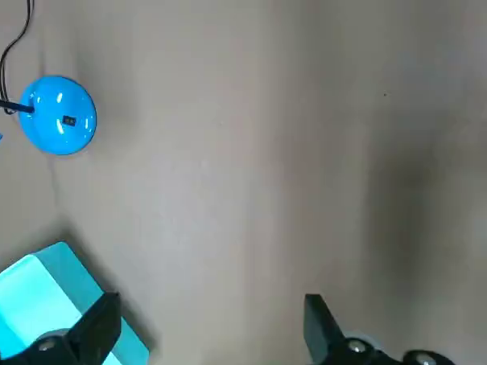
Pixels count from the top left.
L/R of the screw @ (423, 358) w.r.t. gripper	right
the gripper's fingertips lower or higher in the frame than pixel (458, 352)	higher
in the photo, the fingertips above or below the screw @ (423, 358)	above
